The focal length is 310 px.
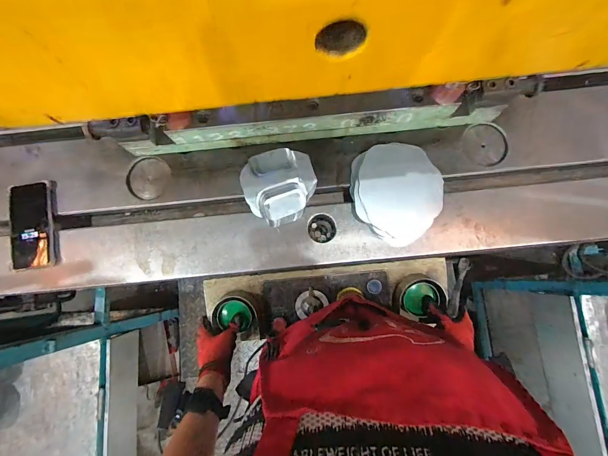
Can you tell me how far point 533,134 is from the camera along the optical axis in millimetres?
574

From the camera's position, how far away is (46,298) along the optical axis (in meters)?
0.69

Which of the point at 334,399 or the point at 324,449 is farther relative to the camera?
the point at 334,399

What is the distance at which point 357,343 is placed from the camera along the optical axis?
292 mm

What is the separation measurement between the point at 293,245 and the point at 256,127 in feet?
0.71

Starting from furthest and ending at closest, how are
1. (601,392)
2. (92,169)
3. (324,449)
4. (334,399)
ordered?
(601,392) → (92,169) → (334,399) → (324,449)

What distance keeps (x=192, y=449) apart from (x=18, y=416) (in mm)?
796

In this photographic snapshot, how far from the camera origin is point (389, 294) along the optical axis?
2.047ft

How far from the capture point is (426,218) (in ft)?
1.79

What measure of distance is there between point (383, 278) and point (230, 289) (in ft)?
1.03

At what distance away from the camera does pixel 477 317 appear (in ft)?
4.40

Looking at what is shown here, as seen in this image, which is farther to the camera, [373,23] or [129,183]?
[129,183]

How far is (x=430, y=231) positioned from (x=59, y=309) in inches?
37.12

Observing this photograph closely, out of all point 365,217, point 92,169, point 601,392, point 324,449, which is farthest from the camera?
point 601,392

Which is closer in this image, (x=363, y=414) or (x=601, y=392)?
(x=363, y=414)

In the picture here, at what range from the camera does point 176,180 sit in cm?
60.4

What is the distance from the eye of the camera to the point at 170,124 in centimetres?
50.8

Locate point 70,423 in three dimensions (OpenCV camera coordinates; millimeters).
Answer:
(-644, 539, 852)

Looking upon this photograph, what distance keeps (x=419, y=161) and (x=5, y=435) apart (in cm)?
126.8

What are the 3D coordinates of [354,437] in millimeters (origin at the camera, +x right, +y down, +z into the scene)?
(36, 152, 224)

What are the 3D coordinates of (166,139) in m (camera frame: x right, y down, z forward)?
(-0.243, -0.157, 0.548)

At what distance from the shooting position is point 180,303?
136.0 centimetres

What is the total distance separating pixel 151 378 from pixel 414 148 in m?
1.42
